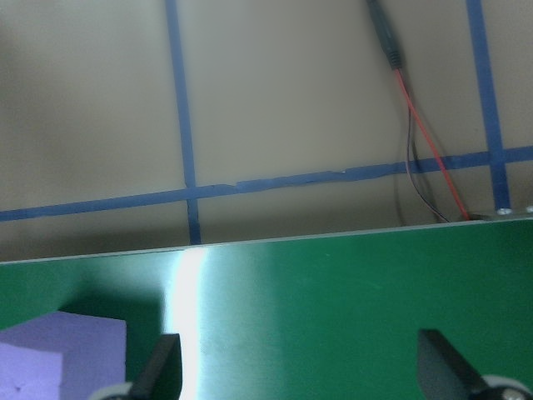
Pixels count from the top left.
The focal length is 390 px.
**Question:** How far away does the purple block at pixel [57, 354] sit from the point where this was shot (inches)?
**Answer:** 8.7 in

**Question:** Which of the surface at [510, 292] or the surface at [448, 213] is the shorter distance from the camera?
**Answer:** the surface at [510, 292]

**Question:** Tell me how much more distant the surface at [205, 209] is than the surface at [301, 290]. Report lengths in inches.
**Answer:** 3.7 in

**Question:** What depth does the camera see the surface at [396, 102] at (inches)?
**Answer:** 11.5 in

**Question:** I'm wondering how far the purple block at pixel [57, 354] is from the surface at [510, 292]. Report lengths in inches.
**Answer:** 10.1 in

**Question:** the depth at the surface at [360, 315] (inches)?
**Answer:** 8.9 in

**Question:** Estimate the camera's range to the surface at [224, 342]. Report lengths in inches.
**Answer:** 9.8 in

